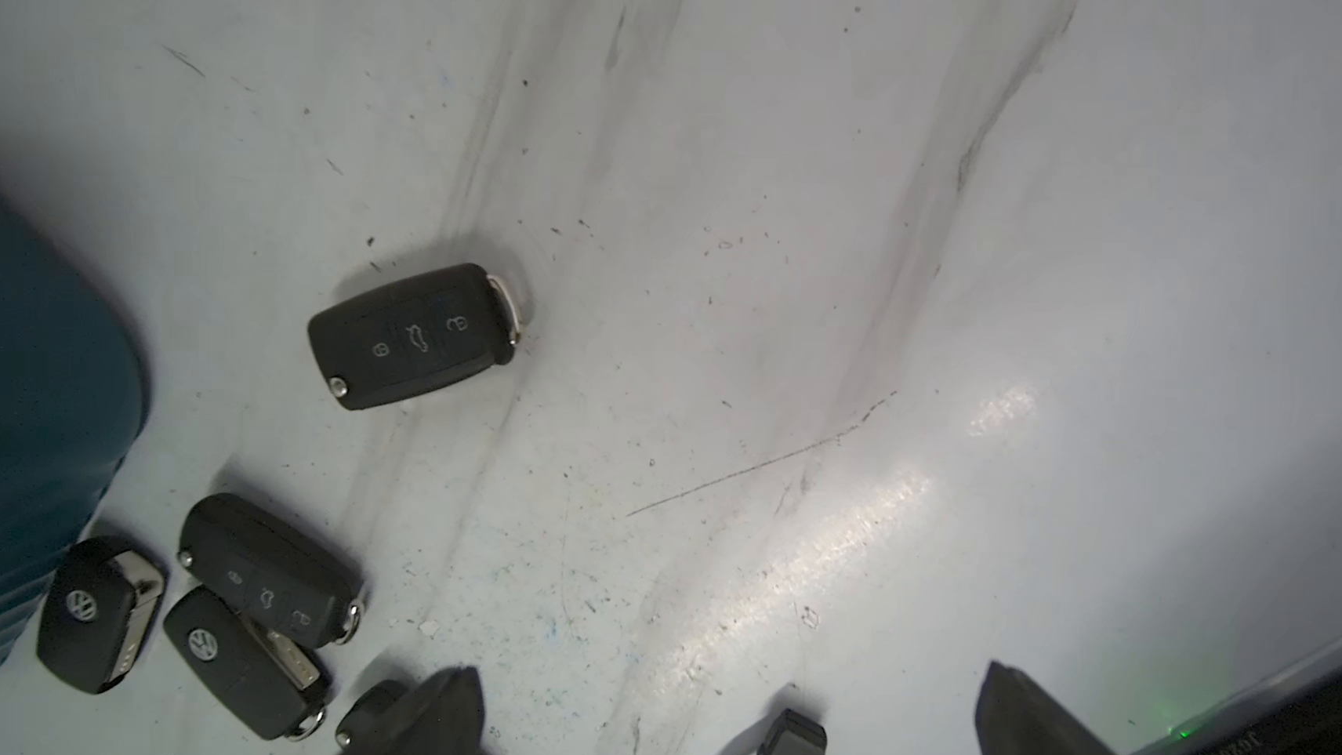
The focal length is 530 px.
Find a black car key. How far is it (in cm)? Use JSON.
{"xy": [424, 331], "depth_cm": 16.3}
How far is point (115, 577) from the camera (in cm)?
20.1
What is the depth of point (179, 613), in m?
0.20
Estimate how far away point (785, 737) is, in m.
0.18
